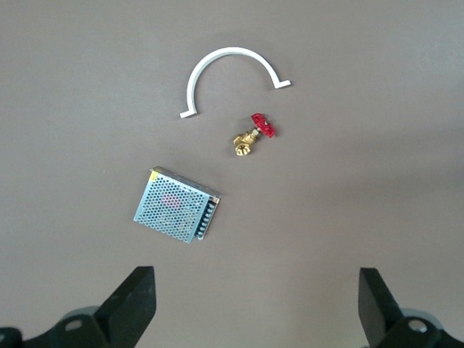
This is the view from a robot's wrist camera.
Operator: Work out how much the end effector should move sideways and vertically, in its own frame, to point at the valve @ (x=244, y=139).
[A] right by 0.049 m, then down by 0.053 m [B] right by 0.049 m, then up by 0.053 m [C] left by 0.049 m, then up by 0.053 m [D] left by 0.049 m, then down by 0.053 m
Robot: C
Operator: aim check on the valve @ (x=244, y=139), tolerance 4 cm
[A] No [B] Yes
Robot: A
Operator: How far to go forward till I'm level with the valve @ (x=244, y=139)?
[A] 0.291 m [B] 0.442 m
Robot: B
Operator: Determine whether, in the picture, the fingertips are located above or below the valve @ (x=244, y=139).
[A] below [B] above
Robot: A
